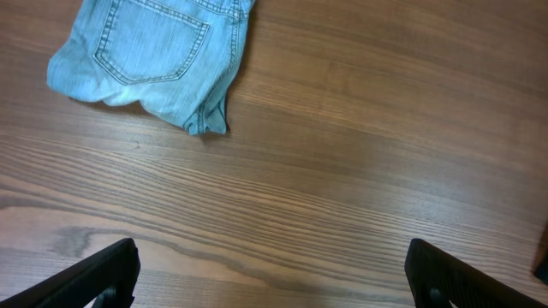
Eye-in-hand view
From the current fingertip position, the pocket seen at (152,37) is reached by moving seventeen centimetres to the left, five centimetres up and thirty-four centimetres forward.
